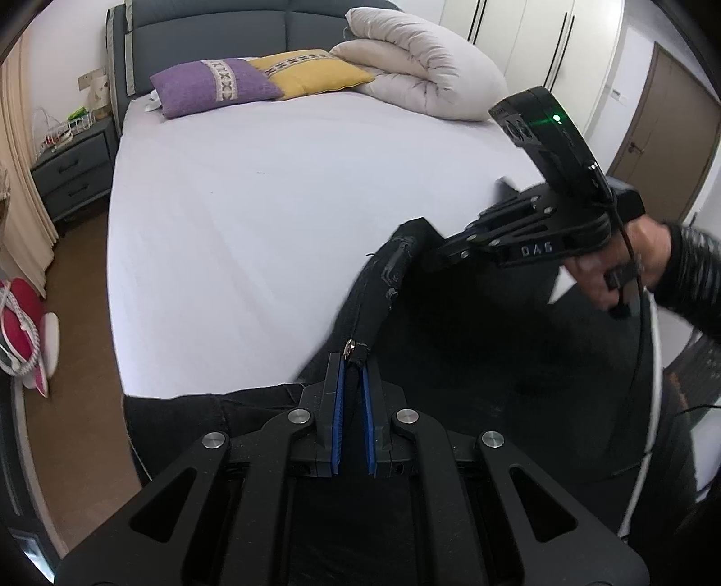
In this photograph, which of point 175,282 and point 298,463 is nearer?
point 298,463

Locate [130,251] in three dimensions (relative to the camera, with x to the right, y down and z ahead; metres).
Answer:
(-0.330, -0.062, 0.310)

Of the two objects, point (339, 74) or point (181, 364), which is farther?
point (339, 74)

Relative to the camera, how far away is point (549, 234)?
18.7 cm

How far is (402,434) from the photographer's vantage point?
0.071 m

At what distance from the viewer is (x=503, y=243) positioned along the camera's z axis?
0.224m

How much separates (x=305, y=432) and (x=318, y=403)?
15 mm

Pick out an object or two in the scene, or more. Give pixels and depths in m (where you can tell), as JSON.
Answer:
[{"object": "yellow pillow", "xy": [311, 72], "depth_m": 0.899}, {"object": "rolled duvet", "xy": [424, 81], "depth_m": 0.898}, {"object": "red bag", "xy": [18, 325]}, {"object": "white bed", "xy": [271, 203]}, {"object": "grey nightstand", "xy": [72, 171]}, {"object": "purple pillow", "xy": [216, 86], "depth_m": 0.695}]

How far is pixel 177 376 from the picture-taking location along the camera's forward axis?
0.230 meters

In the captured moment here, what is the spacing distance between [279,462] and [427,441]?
38 mm

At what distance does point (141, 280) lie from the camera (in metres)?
0.284

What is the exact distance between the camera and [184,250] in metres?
0.320

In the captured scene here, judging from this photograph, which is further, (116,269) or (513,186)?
(513,186)

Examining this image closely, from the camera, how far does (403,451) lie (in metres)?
0.066

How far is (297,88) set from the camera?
0.875 meters

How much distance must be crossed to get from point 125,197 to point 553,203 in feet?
2.164

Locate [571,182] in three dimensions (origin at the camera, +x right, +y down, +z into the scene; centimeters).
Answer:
(18.7, -9.7, 17.3)

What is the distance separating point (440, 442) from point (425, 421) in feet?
0.034
